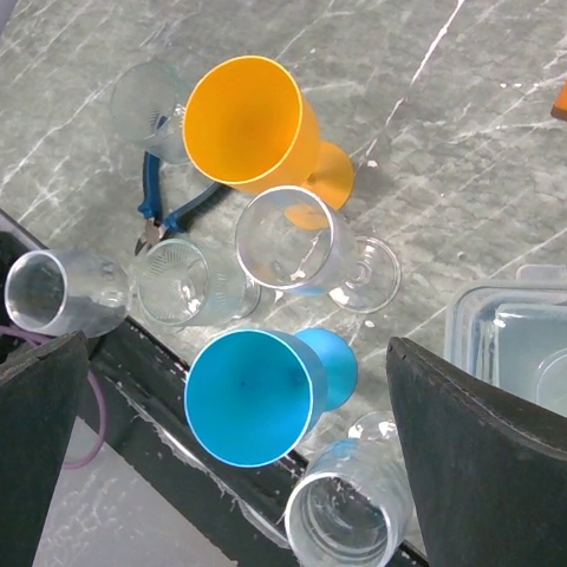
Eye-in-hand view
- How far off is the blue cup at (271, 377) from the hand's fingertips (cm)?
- about 25.5 cm
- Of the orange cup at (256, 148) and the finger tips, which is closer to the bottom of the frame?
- the finger tips
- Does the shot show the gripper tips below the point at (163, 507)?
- no
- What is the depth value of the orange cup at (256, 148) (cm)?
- about 39.9 cm
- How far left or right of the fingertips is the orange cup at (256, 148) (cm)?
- 0.7 cm to the right
